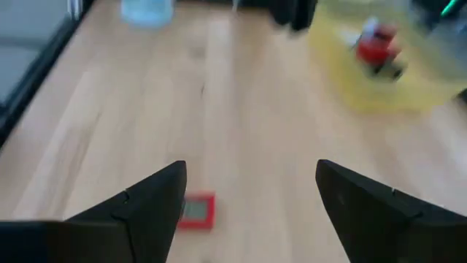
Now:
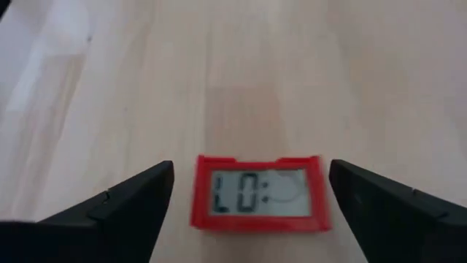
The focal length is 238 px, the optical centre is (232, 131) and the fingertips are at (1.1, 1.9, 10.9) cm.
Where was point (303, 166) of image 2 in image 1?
[207, 200]
